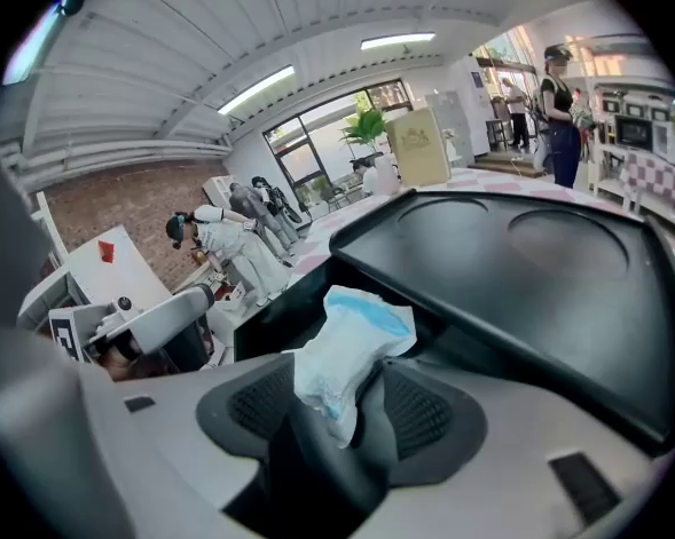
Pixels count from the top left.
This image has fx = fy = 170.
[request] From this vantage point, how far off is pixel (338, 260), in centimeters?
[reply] About 18.8 cm.
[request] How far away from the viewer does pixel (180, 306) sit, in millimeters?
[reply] About 112 mm.
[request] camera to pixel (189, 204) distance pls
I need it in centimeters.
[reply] About 225.6 cm.
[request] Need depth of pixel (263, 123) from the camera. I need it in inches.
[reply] About 120.0 in.
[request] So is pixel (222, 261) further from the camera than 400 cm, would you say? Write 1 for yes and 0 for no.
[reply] 0
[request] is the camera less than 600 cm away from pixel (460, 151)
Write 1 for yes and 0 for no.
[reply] 1
